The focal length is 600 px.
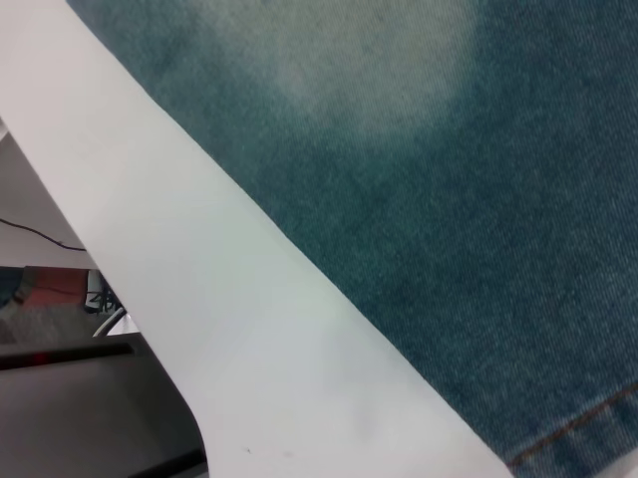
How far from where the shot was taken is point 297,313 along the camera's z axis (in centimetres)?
23.4

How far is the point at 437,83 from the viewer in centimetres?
21.7

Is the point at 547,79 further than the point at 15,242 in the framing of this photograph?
No

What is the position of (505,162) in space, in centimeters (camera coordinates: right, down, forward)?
(6.1, -2.6, 20.6)

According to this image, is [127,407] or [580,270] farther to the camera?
[127,407]

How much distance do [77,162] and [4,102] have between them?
6.2cm

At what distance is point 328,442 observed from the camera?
0.226 meters

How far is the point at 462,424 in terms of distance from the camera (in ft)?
0.677

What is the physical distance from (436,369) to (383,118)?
93mm

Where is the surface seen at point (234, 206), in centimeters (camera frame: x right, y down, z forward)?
(-3.8, -1.4, 25.0)

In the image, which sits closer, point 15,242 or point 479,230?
point 479,230

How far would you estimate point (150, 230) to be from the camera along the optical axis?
26.7cm

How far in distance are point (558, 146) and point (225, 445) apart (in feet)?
0.552

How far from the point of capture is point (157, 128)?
10.60 inches

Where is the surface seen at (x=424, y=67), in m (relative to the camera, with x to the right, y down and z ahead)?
(0.036, -0.063, 0.219)

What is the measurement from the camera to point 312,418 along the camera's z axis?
0.751ft

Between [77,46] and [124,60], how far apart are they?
3.2cm

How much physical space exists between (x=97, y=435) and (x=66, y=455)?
0.118 feet

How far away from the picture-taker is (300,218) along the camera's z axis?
0.773 feet

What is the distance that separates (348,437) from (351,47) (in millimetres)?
147

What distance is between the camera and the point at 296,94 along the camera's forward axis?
0.788 ft
